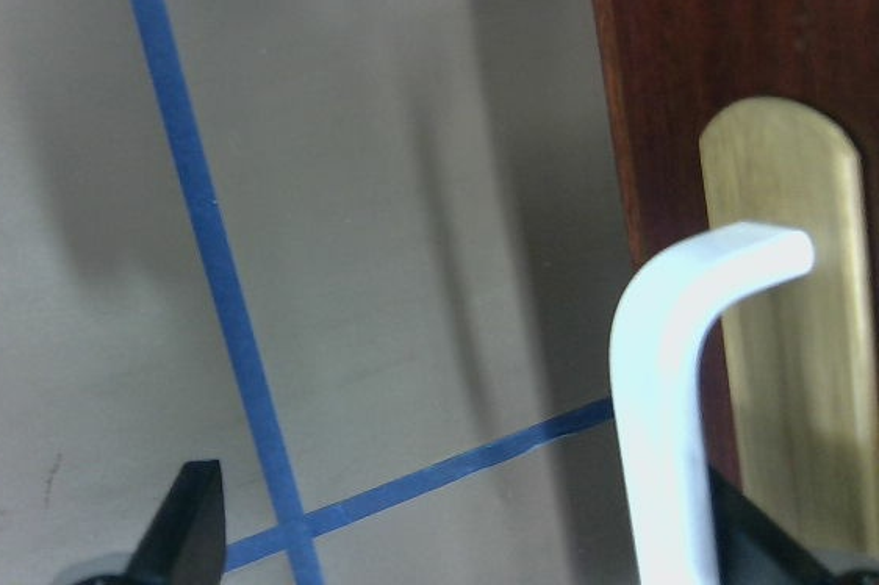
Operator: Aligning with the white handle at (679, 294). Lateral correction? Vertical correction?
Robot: 4.0 centimetres right, 4.6 centimetres up
